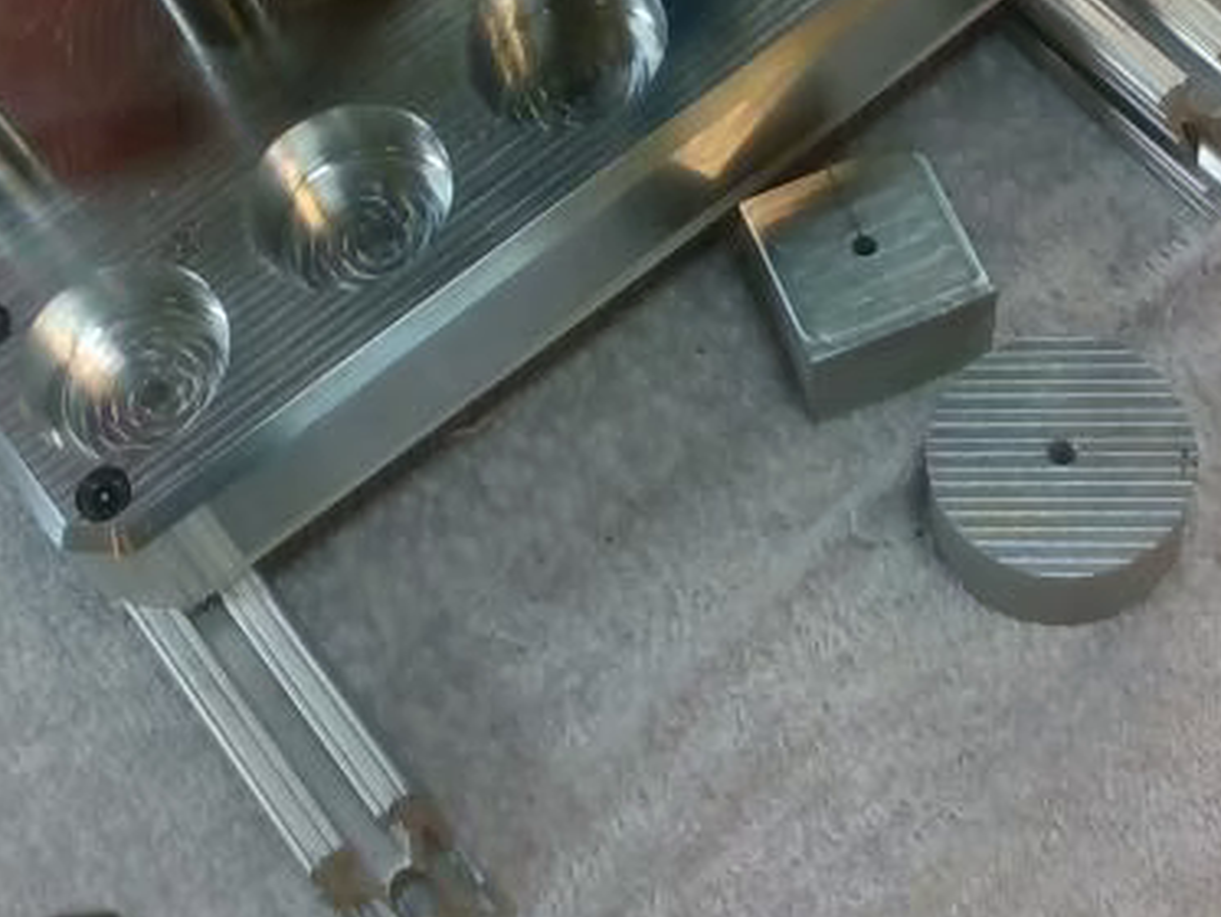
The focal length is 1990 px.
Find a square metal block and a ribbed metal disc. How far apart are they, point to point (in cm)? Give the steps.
Square metal block: pixel (862, 257), depth ≈ 39.3 cm
Ribbed metal disc: pixel (1058, 447), depth ≈ 37.2 cm
Offset across the image ≈ 5.1 cm
Depth offset = 39.3 − 37.2 = 2.1 cm
Straight-line distance = √(offset across the image² + depth offset²) = √(5.1² + 2.1²) = 5.5 cm
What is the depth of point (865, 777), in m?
0.380
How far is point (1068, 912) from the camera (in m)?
0.364
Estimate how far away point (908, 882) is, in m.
0.370
